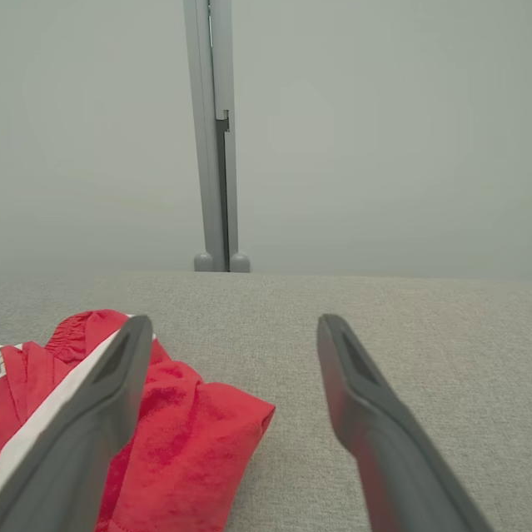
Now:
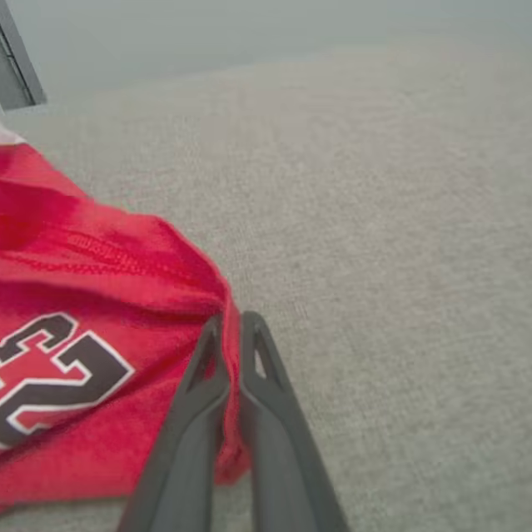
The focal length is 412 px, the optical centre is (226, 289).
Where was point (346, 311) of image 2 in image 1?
[496, 494]
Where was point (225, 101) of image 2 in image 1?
[406, 315]
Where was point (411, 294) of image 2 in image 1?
out of view
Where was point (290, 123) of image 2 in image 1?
[456, 347]
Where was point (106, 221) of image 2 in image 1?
hidden
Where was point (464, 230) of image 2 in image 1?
out of view
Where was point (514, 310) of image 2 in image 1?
out of view
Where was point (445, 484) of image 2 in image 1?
out of view
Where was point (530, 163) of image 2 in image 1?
out of view
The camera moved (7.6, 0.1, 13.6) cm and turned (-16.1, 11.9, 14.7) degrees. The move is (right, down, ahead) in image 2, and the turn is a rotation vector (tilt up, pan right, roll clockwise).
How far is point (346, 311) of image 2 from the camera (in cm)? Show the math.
Same point in image 1: (496, 494)
Lens distortion: too large to triangulate
Depth ≈ 13.8 cm
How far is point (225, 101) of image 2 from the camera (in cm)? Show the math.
Same point in image 1: (406, 315)
Lens distortion: small
Corrected for the turn = (406, 315) rotated by (16.1, -11.9, -14.7) degrees = (302, 166)
Shift in x = 302 − 225 = 77 px
Pixels from centre = 302 − 226 = 76 px
Depth = (focal length × move right − pixels from centre × move ahead) / shift = (412 × 7.6 − 76 × 13.6) / 77 = (3131.2 − 1033.6) / 77 = 2097.6 / 77 = 27.2 cm
